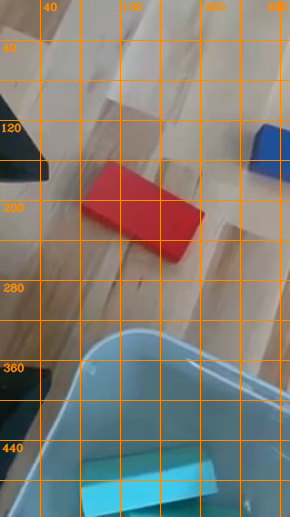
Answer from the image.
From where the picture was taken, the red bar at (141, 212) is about 10 inches away.
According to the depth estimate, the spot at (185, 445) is 10 inches from the camera.
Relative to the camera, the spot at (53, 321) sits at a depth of 10 inches.
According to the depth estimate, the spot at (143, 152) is 11 inches from the camera.
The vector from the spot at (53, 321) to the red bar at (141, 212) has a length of 3 inches.
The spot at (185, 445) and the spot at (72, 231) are 5 inches apart.
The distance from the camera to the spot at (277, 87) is 12 inches.
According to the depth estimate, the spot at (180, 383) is 10 inches from the camera.
